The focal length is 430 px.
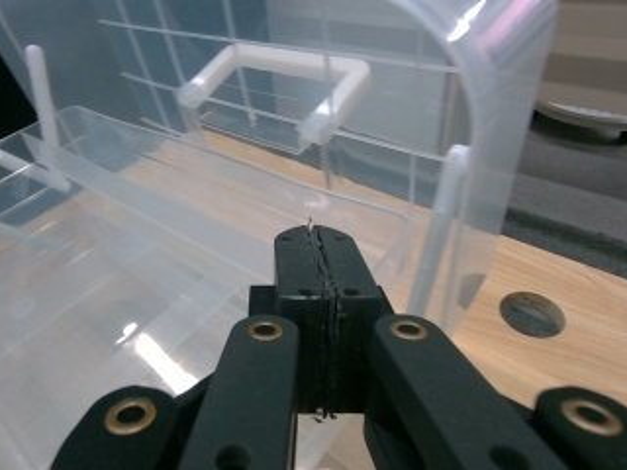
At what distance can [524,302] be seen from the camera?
15.36 inches

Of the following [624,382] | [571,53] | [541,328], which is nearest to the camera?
[624,382]

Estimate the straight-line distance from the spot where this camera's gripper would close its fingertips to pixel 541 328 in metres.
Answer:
0.326

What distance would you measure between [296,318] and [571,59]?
1350 millimetres

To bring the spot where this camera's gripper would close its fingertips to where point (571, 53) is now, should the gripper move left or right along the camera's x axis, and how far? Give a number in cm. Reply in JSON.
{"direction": "right", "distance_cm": 66.0}

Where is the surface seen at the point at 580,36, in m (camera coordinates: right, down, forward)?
(0.664, -0.497, 1.123)

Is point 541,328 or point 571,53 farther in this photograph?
point 571,53

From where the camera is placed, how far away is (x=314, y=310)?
0.273 feet

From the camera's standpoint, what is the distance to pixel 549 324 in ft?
1.220

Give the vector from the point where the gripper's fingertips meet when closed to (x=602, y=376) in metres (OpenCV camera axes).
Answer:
(0.214, 0.099, 0.221)

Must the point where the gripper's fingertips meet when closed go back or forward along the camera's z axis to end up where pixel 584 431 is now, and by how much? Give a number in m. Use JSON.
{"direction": "back", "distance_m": 0.055}

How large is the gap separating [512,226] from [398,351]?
1405 millimetres

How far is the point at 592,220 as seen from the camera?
4.381 ft

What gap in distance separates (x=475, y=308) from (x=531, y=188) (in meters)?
1.240

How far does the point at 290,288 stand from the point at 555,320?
14.16 inches

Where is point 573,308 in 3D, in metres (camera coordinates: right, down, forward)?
(0.220, 0.063, 0.383)

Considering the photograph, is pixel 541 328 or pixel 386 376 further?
pixel 541 328

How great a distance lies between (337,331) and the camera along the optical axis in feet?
0.273

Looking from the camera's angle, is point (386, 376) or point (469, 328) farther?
point (469, 328)

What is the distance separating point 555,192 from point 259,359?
159.3 centimetres

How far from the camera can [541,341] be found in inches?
14.13

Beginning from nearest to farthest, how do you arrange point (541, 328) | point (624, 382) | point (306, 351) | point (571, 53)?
1. point (306, 351)
2. point (624, 382)
3. point (541, 328)
4. point (571, 53)

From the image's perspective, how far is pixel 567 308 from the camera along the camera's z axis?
0.383 m

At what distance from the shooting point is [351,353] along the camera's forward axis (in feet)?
0.277

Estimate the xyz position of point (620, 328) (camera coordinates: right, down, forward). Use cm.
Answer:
(24.5, 7.5, 36.4)

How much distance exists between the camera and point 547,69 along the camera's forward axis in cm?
120.4
